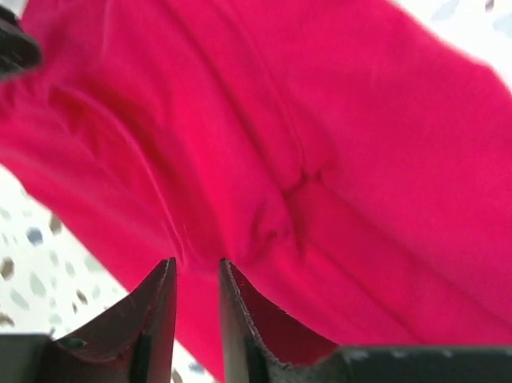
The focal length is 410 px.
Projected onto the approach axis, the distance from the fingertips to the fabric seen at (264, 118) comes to 9 cm.
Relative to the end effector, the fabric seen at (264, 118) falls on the right.
